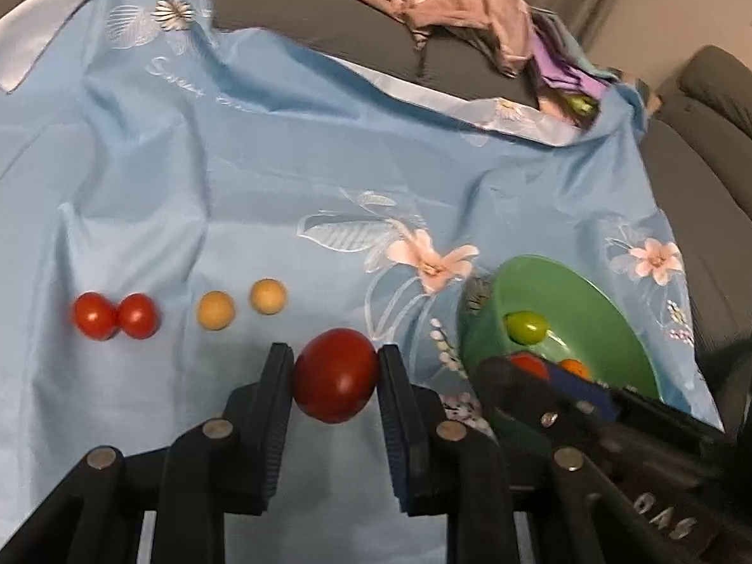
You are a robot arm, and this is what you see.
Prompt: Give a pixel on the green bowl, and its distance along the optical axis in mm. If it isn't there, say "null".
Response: x=582, y=319, 346 millimetres

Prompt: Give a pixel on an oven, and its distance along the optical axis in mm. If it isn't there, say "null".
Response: null

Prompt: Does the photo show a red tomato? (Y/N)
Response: Y.

